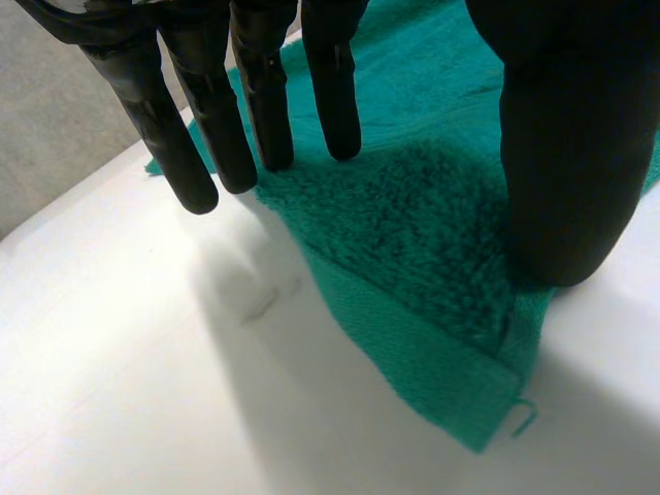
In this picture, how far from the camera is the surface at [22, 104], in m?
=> 0.547 m
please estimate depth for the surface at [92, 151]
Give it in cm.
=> 60.5 cm
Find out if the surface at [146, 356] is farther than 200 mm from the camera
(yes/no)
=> no
